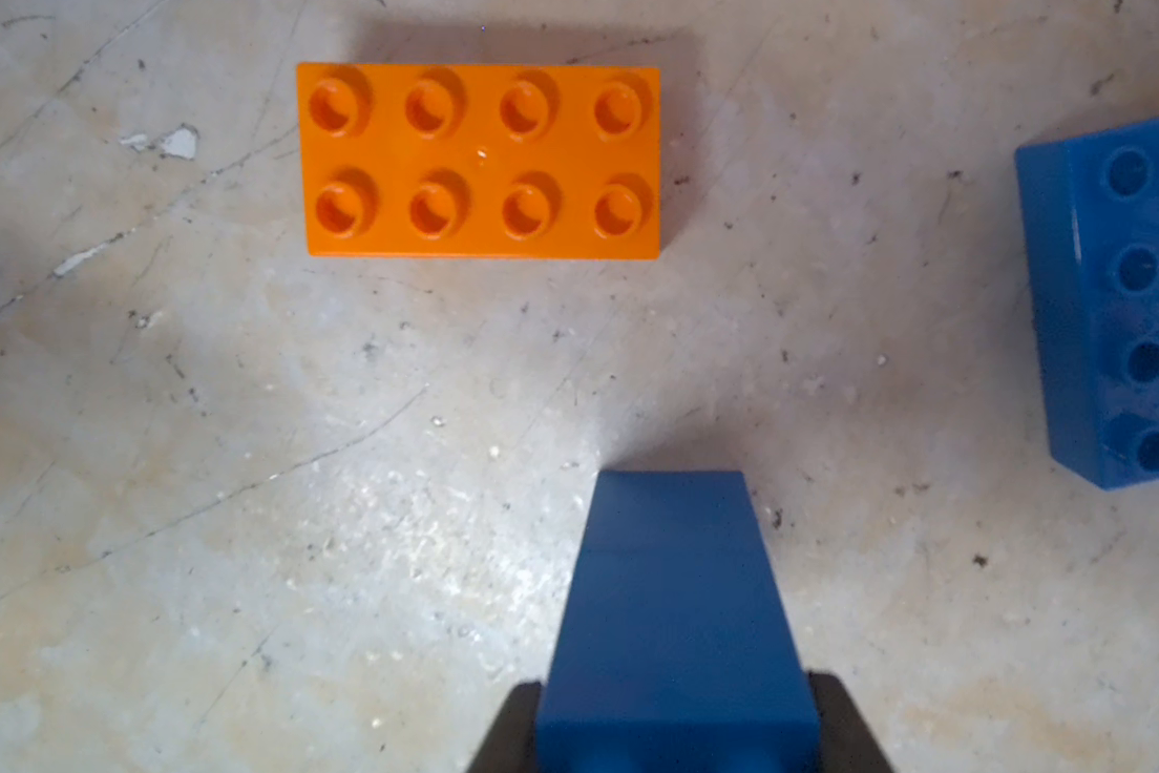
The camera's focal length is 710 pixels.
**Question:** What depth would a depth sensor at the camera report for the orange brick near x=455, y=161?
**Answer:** approx. 12.6 cm

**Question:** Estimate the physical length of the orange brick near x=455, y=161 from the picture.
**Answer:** approx. 6.3 cm

